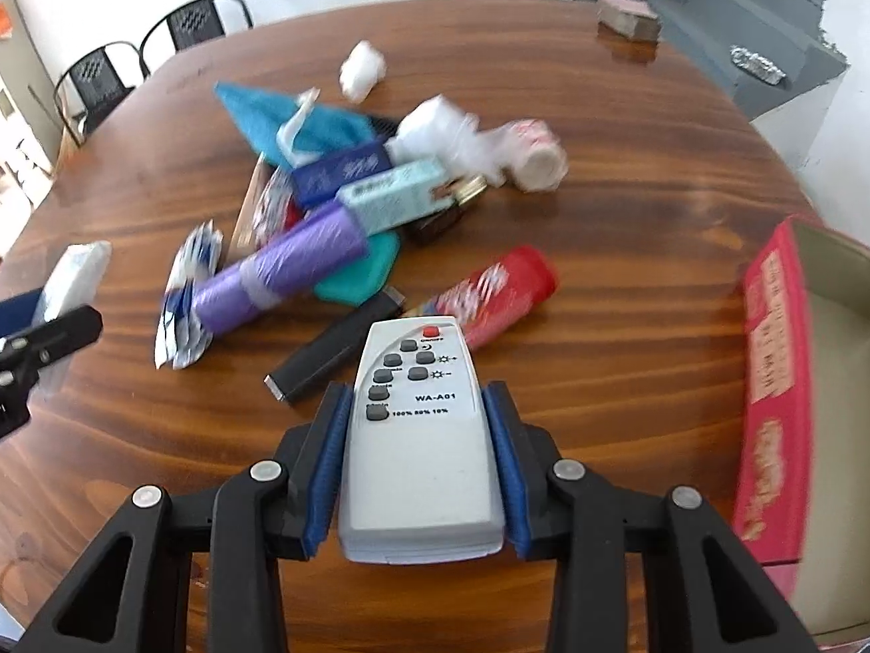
The nearer to the camera, of the teal cloth and the small brown block, is the teal cloth.
Comparing how far the red can and the white remote control are from the camera, the nearer is the white remote control.
The purple bag roll lies at roughly 210 mm from the camera.
Width-wise, the black stick comes in at 21 mm.
As for the packet and the black stick, the farther away is the black stick.
